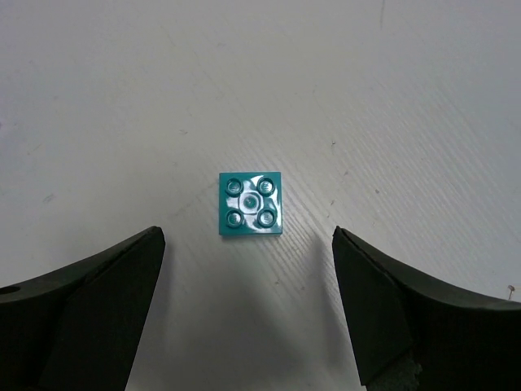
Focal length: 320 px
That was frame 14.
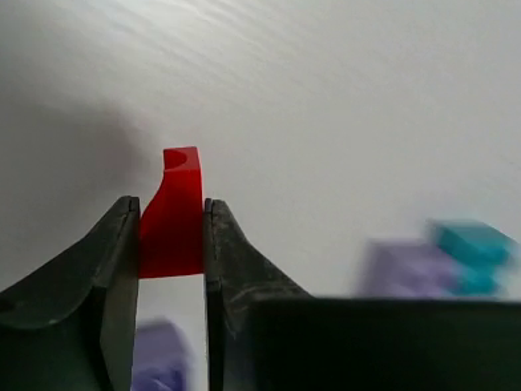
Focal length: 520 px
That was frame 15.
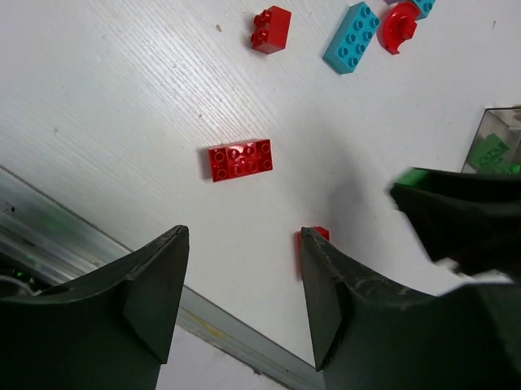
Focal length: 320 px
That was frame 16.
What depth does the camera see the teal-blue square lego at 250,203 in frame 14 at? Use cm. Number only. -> 15.7
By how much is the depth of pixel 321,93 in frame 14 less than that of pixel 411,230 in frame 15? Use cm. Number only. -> 7.3
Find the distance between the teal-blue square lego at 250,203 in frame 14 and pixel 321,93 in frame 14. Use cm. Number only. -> 8.3
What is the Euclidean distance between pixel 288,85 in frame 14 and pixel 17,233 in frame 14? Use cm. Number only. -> 17.3
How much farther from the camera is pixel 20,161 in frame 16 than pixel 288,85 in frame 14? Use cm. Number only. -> 5.8
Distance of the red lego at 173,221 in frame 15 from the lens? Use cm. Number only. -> 13.0
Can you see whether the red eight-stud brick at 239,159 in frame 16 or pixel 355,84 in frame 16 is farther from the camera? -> pixel 355,84 in frame 16
